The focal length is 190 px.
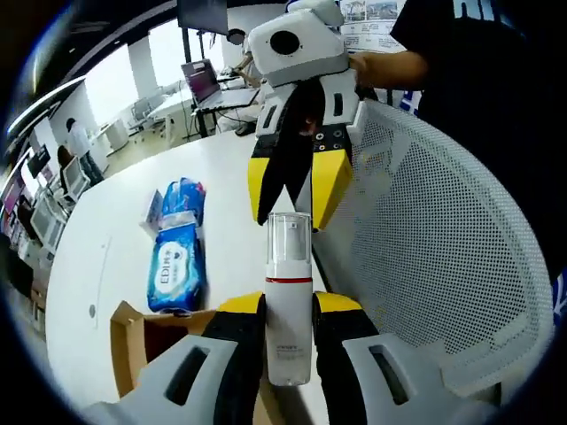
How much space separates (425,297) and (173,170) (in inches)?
29.37

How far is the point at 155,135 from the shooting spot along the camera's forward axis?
116.23 inches

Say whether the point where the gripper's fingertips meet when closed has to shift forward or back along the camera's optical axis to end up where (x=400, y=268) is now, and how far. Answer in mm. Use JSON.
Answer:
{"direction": "forward", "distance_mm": 75}

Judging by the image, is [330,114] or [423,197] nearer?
[330,114]

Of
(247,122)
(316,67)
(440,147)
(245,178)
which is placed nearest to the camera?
(316,67)

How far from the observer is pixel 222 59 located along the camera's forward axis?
3063mm

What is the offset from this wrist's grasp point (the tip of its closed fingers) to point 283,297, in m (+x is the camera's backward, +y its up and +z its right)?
(0.024, 0.000, -0.001)

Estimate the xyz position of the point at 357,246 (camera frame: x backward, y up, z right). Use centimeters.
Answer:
(-26.9, -5.4, 10.3)

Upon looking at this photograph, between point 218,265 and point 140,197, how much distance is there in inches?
16.70

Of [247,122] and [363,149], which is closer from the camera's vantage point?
[363,149]

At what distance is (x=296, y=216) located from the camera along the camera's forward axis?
0.118m

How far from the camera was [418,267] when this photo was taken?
17.5 cm

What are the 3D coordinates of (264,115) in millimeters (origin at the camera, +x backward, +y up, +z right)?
(-149, 84, -23)

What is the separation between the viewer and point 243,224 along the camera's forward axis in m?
0.393

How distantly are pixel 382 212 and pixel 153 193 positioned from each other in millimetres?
503

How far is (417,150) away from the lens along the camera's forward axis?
0.581ft

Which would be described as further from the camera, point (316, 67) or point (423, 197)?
point (423, 197)

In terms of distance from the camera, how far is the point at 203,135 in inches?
35.62

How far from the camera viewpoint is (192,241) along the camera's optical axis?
332mm

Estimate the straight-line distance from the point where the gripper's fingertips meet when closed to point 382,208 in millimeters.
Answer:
171

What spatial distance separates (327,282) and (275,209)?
0.636 feet

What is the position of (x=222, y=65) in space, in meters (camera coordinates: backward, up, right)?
(-3.162, 3.401, -1.565)

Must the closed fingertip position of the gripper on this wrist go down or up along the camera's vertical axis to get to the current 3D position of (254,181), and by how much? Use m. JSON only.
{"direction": "up", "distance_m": 0.072}

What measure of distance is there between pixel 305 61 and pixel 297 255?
0.145 metres

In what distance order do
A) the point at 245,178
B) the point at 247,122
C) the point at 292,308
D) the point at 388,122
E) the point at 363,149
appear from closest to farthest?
the point at 292,308 < the point at 388,122 < the point at 363,149 < the point at 245,178 < the point at 247,122

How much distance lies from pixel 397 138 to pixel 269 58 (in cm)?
17.9

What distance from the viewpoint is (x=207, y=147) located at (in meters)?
0.644
